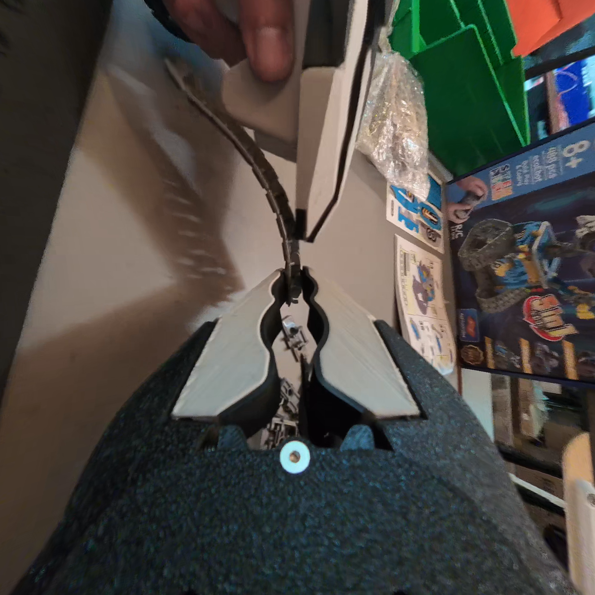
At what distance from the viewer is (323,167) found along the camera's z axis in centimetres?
10.6

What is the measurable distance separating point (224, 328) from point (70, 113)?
5.11 inches

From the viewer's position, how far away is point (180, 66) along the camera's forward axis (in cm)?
15.9

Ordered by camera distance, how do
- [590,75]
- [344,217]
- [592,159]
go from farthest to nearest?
[590,75] > [592,159] > [344,217]

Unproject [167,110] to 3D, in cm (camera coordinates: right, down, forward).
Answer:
(-8.0, -11.6, 15.4)

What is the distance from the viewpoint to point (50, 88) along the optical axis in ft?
0.354

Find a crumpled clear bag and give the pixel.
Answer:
(396, 125)

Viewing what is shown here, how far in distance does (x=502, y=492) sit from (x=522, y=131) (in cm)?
59.3

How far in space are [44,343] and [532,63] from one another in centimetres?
132.2

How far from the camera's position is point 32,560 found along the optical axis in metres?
0.105

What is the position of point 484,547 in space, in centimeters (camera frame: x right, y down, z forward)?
(3.0, 4.0, 4.0)

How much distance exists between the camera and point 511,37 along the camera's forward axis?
1.353 ft

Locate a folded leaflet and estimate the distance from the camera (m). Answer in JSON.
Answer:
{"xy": [425, 309], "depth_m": 0.337}

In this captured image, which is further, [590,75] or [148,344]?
[590,75]

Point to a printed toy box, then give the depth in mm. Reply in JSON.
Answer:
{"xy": [521, 277], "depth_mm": 353}

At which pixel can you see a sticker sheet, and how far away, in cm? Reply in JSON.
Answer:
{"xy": [415, 209], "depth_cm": 36.1}

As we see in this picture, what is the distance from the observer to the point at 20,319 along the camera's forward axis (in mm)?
106

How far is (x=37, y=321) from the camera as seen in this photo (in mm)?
112

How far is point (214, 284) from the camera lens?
0.542ft

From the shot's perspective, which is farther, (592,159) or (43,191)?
(592,159)
